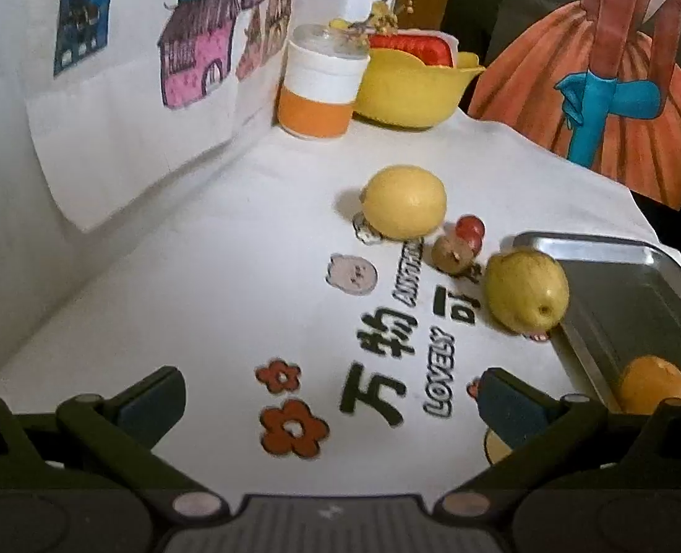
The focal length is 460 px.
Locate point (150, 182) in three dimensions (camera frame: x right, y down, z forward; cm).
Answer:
(-11.0, -5.4, 24.6)

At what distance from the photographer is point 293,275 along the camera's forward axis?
0.923 feet

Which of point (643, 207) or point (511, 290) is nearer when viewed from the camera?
point (511, 290)

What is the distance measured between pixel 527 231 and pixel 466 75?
205 mm

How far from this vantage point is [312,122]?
444 mm

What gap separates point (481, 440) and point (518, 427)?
11.1 centimetres

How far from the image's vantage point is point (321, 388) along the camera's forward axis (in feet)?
0.716

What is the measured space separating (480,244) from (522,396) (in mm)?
239

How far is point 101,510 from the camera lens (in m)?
0.055

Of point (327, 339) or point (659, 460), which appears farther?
point (327, 339)

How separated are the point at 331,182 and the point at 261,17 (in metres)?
0.154

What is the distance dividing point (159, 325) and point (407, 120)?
0.405 metres

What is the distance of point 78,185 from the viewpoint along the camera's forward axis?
186mm

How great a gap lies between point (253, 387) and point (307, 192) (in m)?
0.201

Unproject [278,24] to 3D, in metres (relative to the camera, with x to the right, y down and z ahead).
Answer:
(-0.055, -0.225, 0.364)

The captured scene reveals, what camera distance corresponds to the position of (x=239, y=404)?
199 mm

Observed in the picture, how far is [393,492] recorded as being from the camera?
18.1 cm

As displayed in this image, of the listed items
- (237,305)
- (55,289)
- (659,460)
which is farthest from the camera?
(237,305)

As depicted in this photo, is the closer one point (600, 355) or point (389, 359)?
point (389, 359)

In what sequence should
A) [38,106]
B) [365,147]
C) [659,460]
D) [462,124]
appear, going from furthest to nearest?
[462,124] > [365,147] > [38,106] > [659,460]

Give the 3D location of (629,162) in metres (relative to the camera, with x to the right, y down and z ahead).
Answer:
(0.656, -0.251, 0.864)

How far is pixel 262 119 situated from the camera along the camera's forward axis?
1.427 feet

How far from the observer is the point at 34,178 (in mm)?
169
